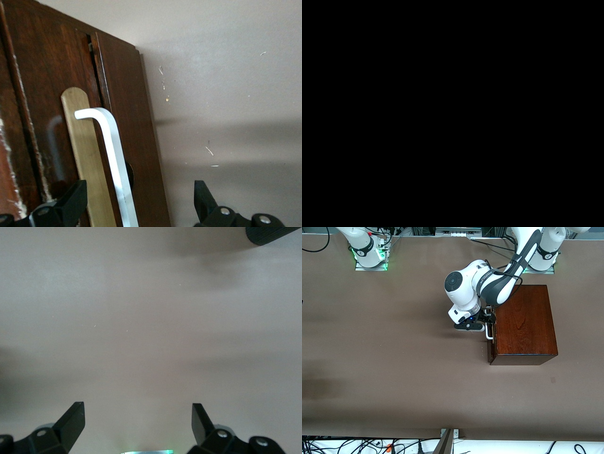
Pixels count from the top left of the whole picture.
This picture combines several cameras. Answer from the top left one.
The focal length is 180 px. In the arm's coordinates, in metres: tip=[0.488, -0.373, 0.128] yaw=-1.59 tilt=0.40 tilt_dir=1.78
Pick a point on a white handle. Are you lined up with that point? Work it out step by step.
White handle: pixel (112, 155)
Going straight down, the gripper lands at: (178, 140)
Error right in the picture ≈ -0.017 m
Error up in the picture ≈ 0.033 m, ignoring height (the point only appears below the landing spot because of the viewpoint)
Picture right, in the arm's axes = (cos(yaw), sin(yaw)) = (cos(-1.59), sin(-1.59)) = (-0.019, -1.000)
Picture up, in the arm's axes = (-sin(yaw), cos(yaw)) = (1.000, -0.019)
Move = error right · picture right + error up · picture up = -0.017 · (-0.019, -1.000) + 0.033 · (1.000, -0.019) = (0.033, 0.016) m
Goal = tip + move = (0.488, -0.373) + (0.033, 0.016) = (0.521, -0.357) m
Distance to move = √(0.033² + 0.016²) = 0.037 m
Lined up (within 0.02 m)? 0.037 ≥ 0.02, so no
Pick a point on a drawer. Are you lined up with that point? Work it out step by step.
Drawer: pixel (139, 132)
Going straight down, the gripper lands at: (178, 140)
Error right in the picture ≈ -0.040 m
Error up in the picture ≈ 0.024 m
Picture right, in the arm's axes = (cos(yaw), sin(yaw)) = (cos(-1.59), sin(-1.59)) = (-0.019, -1.000)
Picture up, in the arm's axes = (-sin(yaw), cos(yaw)) = (1.000, -0.019)
Move = error right · picture right + error up · picture up = -0.040 · (-0.019, -1.000) + 0.024 · (1.000, -0.019) = (0.025, 0.040) m
Goal = tip + move = (0.488, -0.373) + (0.025, 0.040) = (0.513, -0.333) m
Distance to move = √(0.025² + 0.040²) = 0.047 m
Lined up (within 0.02 m)? 0.047 ≥ 0.02, so no
